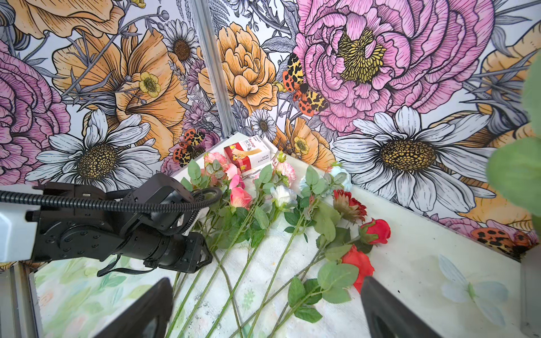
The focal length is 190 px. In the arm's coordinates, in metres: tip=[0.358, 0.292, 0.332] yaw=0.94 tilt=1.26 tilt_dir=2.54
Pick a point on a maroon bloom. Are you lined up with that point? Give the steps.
Maroon bloom: at (349, 206)
Going straight down, the gripper lands: below the picture
Gap right in the picture ≈ 0.164 m
Gap up in the picture ≈ 0.234 m
Picture right, in the arm's axes = (cos(yaw), sin(yaw)) = (cos(0.94), sin(0.94)) = (0.590, 0.808)
Picture up, in the arm's axes = (-sin(yaw), cos(yaw)) = (-0.808, 0.590)
Move = gap right × picture right + gap up × picture up = 0.164 × (0.590, 0.808) + 0.234 × (-0.808, 0.590) = (-0.092, 0.271) m
Target = tip + move = (0.358, 0.292) + (-0.092, 0.271) = (0.266, 0.563) m
Length of the move = √((-0.092)² + 0.271²) = 0.286 m
Lined up (within 0.02 m)? 0.286 ≥ 0.02, so no
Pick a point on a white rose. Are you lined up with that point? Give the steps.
White rose: at (282, 194)
Going straight down, the gripper lands: below the picture
Gap right in the picture ≈ 0.012 m
Gap up in the picture ≈ 0.280 m
Picture right, in the arm's axes = (cos(yaw), sin(yaw)) = (cos(0.94), sin(0.94)) = (0.590, 0.808)
Picture up, in the arm's axes = (-sin(yaw), cos(yaw)) = (-0.808, 0.590)
Move = gap right × picture right + gap up × picture up = 0.012 × (0.590, 0.808) + 0.280 × (-0.808, 0.590) = (-0.219, 0.175) m
Target = tip + move = (0.358, 0.292) + (-0.219, 0.175) = (0.139, 0.467) m
Length of the move = √((-0.219)² + 0.175²) = 0.280 m
Lined up (within 0.02 m)? 0.280 ≥ 0.02, so no
